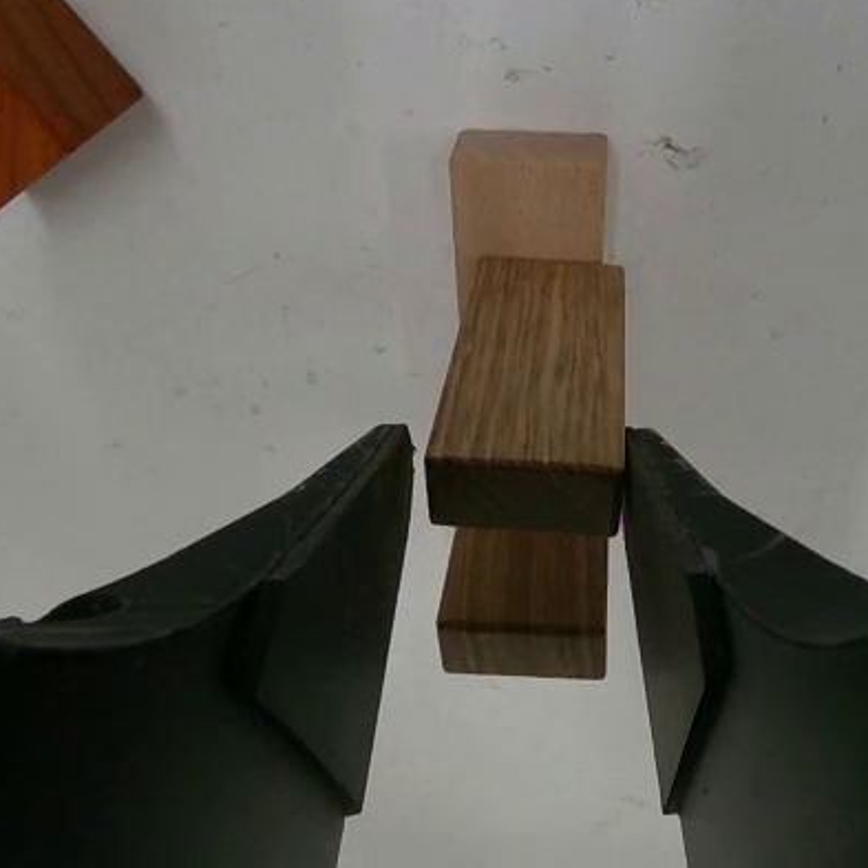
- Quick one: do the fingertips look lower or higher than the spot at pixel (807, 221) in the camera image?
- Lower
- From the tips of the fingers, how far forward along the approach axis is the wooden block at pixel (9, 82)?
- 4.5 cm
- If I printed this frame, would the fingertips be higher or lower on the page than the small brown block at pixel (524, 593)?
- Higher
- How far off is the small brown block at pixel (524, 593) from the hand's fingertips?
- 2.6 cm
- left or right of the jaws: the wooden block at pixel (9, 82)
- Left
